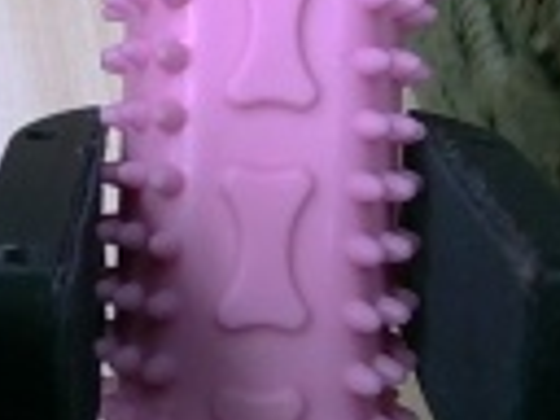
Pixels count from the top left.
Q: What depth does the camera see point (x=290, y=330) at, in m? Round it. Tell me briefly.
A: That's 0.08 meters.
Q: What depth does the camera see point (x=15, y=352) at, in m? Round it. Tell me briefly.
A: Somewhere near 0.07 meters.
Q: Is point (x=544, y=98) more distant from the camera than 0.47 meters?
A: no
